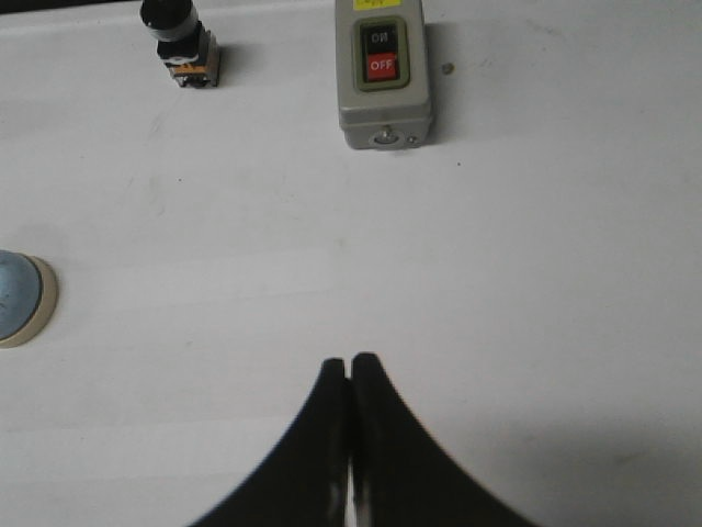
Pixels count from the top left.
The point at <674, 246> closer than 0.26 m to the lens?
=> no
Range to the point at <341, 328>? A rough figure will do.
=> Around 0.33 m.
Check whether the point at <599, 18> lies at a greater depth than the point at <588, 328>.
=> yes
Report the depth value at the point at <500, 244>. A rough figure will do.
=> It's 0.34 m away.
How far is the point at <428, 148> from me, looking through this camera? A rough figure will do.
=> Roughly 0.37 m.
